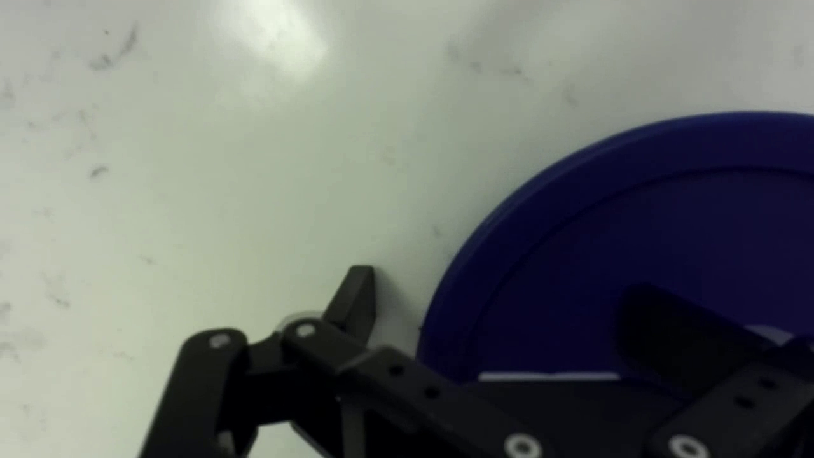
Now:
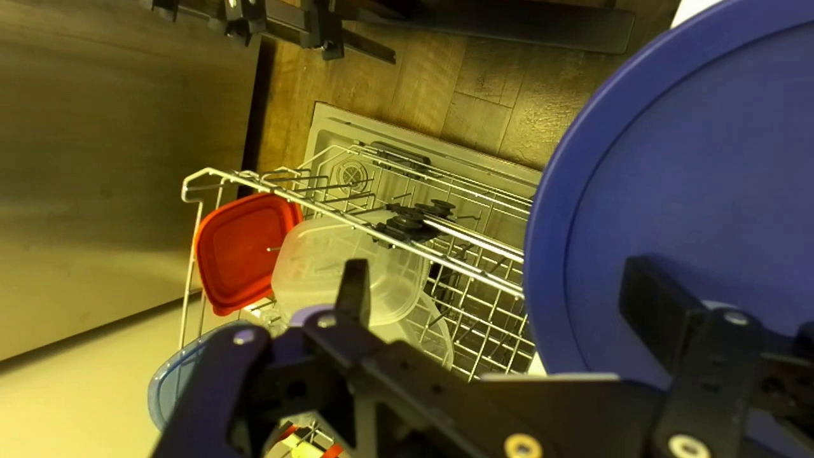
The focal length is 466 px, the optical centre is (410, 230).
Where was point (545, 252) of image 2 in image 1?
moved
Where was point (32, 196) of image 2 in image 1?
out of view
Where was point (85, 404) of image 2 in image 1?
out of view
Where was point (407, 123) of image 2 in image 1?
out of view
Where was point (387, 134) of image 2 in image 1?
out of view
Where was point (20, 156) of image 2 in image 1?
out of view
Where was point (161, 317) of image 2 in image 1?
out of view
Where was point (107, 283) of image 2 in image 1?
out of view
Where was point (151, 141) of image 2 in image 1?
out of view
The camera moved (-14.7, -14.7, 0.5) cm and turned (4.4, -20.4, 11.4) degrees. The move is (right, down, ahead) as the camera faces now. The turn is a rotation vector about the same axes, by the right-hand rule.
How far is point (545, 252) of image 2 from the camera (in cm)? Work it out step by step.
In image 1: it moved, so can't triangulate
Depth by eye: about 17.4 cm
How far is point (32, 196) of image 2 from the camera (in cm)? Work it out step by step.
In image 1: out of view, so can't triangulate
Depth by eye: about 87.2 cm
